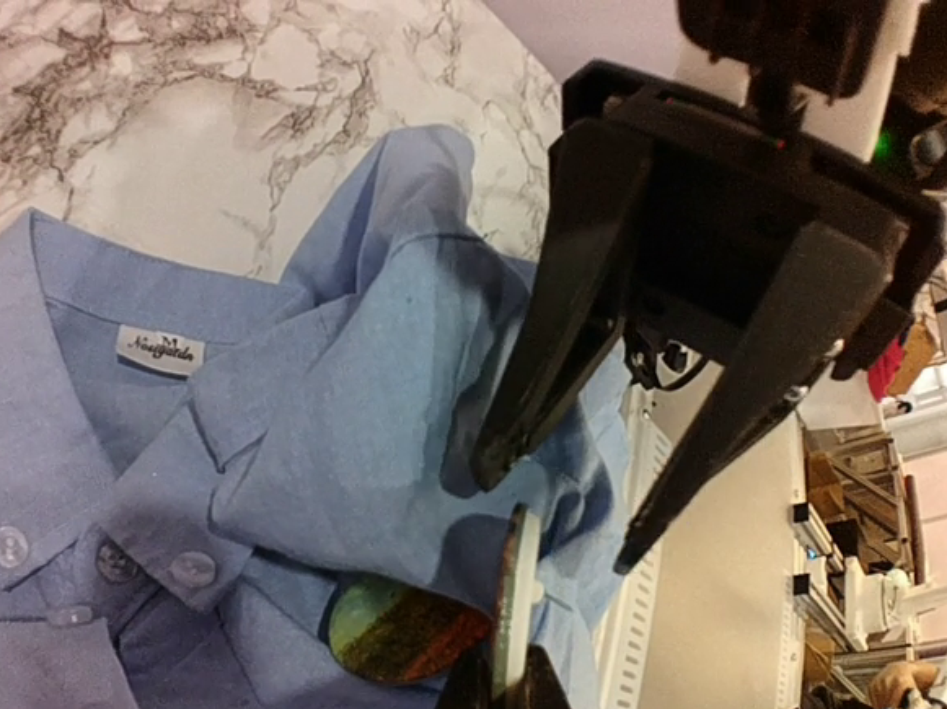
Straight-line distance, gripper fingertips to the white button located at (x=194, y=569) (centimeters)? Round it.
8
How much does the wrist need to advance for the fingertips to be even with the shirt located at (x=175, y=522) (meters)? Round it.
0.04
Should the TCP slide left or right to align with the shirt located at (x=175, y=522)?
left
